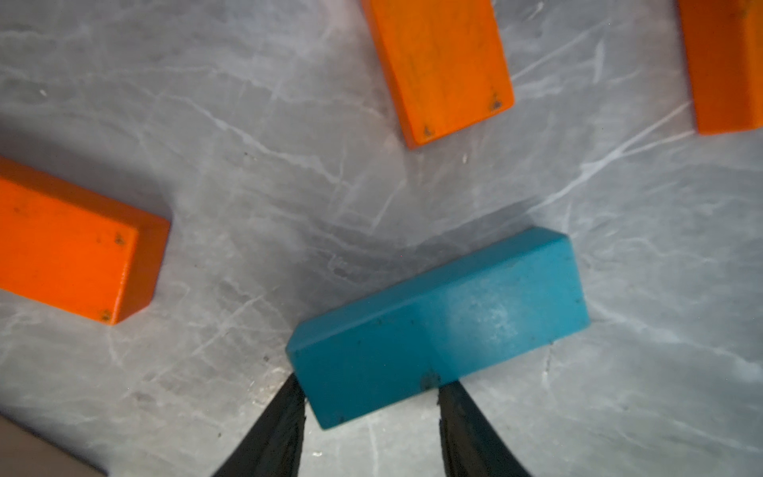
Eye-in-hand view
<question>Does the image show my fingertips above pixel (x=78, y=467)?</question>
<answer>yes</answer>
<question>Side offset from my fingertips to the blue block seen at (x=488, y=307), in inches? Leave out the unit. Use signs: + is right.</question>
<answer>1.4</answer>
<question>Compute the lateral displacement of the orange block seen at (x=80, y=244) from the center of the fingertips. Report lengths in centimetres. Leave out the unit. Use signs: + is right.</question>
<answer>-8.3</answer>
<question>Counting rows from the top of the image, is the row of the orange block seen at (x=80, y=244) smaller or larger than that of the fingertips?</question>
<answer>smaller</answer>
